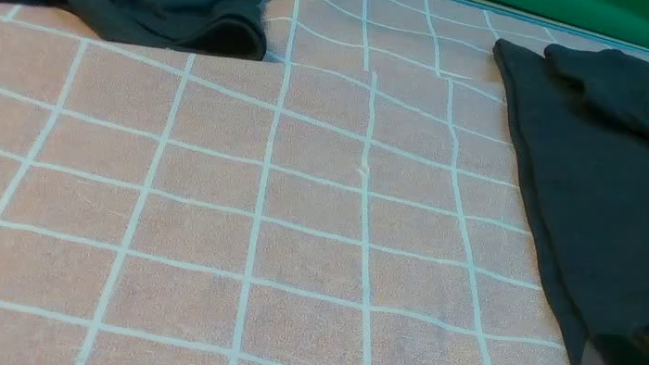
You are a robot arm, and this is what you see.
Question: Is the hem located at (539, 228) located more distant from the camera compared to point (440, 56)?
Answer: No

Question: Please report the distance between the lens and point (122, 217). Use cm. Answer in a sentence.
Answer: In camera coordinates, point (122, 217) has a depth of 33.5 centimeters.

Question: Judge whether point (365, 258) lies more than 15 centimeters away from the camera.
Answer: Yes

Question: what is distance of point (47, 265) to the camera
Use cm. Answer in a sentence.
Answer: Relative to the camera, point (47, 265) sits at a depth of 30.5 centimeters.

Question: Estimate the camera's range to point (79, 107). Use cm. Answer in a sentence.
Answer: The depth of point (79, 107) is 38.8 centimeters.

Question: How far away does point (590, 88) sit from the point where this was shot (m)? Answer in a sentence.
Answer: The estimated depth of point (590, 88) from the camera is 0.521 meters.

